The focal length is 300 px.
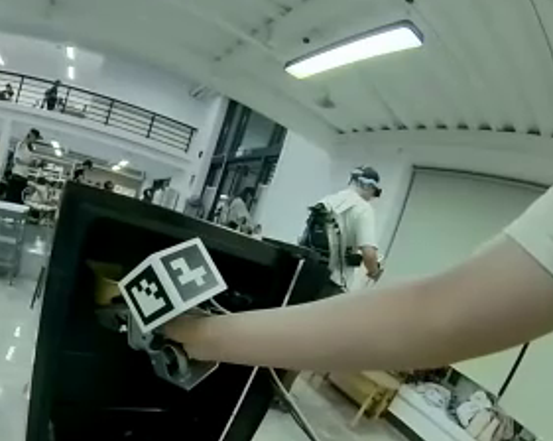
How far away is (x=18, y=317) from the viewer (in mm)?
1603

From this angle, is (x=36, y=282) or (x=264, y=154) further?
(x=264, y=154)

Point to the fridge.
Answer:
(101, 371)

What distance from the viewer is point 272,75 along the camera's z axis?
3533 mm

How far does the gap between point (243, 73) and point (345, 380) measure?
3474 millimetres

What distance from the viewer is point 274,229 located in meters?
4.976

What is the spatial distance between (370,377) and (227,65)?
11.374 ft

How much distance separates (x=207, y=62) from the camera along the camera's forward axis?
3460 millimetres

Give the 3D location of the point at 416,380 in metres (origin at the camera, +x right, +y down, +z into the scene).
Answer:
(1.533, 1.481, 2.866)

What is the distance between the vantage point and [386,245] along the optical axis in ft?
12.358

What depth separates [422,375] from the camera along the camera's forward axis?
2879 millimetres

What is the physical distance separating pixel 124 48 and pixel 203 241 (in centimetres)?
356.3

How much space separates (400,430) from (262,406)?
9.711ft

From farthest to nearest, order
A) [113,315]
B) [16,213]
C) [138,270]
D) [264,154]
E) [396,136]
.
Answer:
[264,154]
[396,136]
[16,213]
[113,315]
[138,270]

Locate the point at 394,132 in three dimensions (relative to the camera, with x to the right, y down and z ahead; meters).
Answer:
(1.449, -1.086, 3.964)

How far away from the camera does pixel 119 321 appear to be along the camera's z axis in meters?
0.338

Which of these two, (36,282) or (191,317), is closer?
(191,317)

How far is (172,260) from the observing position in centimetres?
28.0
